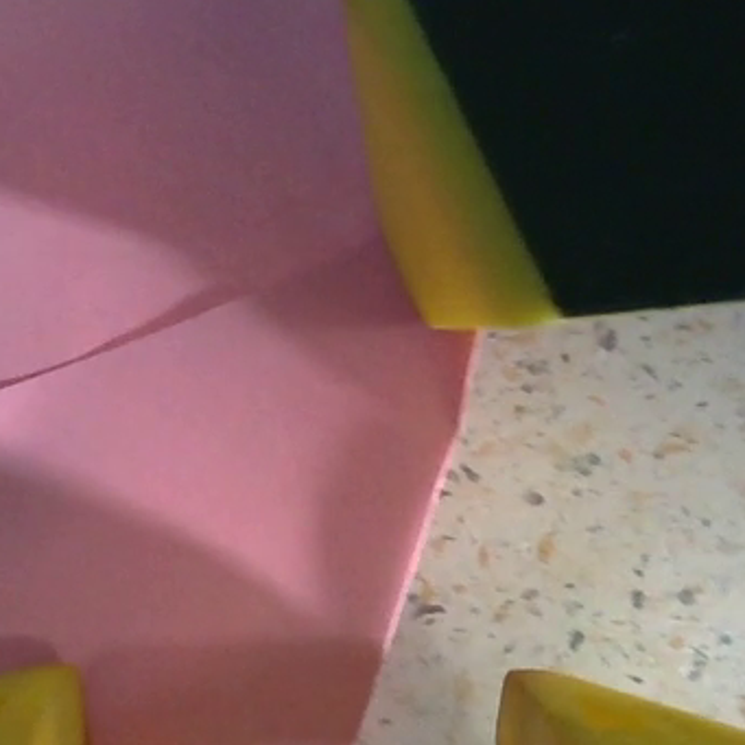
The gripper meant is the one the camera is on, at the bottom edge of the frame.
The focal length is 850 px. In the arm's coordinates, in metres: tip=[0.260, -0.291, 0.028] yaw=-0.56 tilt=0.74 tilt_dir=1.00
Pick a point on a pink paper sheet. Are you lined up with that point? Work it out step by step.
Pink paper sheet: at (7, 147)
Where the gripper would land if it went straight down: (288, 705)
Offset right in the image ≈ -0.042 m
Offset up in the image ≈ 0.079 m
Image right, in the arm's axes = (cos(yaw), sin(yaw)) = (cos(-0.56), sin(-0.56)) = (0.847, -0.531)
Image up, in the arm's axes = (-sin(yaw), cos(yaw)) = (0.531, 0.847)
Move = offset right * image right + offset up * image up = -0.042 * (0.847, -0.531) + 0.079 * (0.531, 0.847) = (0.006, 0.089) m
Target = tip + move = (0.260, -0.291) + (0.006, 0.089) = (0.266, -0.202) m
Distance to move = sqrt(0.006^2 + 0.089^2) = 0.089 m
Lined up (within 0.02 m)? 0.089 >= 0.02, so no
